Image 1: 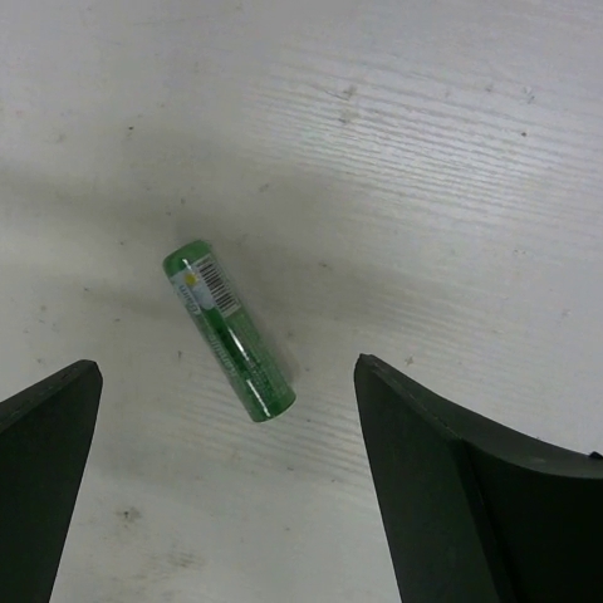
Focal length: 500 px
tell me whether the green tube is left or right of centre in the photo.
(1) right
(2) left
2
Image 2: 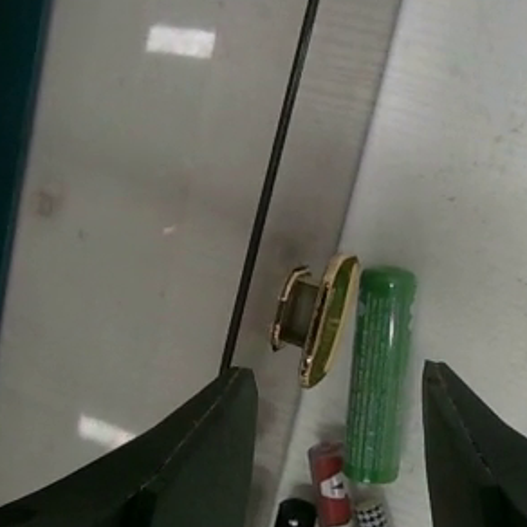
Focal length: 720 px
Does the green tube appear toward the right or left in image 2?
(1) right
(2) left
1
